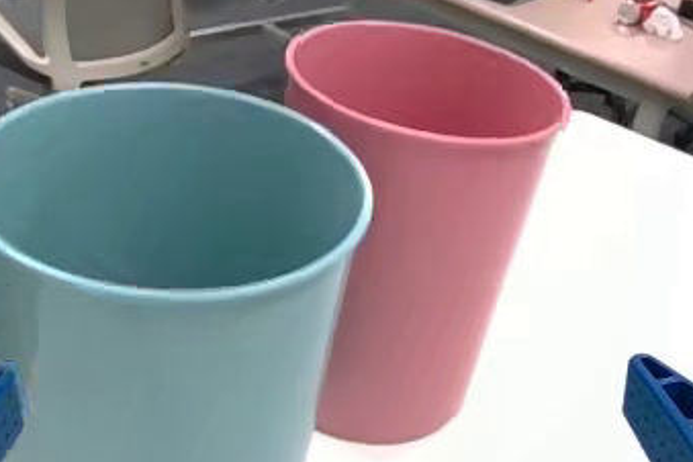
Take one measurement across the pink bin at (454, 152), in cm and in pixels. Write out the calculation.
True span ≈ 25.2 cm
Edges: (420, 28), (457, 410)
Apparent span = √((457 − 420)² + (410 − 28)²) = 384 px
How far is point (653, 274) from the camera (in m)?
0.720
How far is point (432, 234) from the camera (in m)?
0.418
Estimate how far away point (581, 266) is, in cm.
71.8
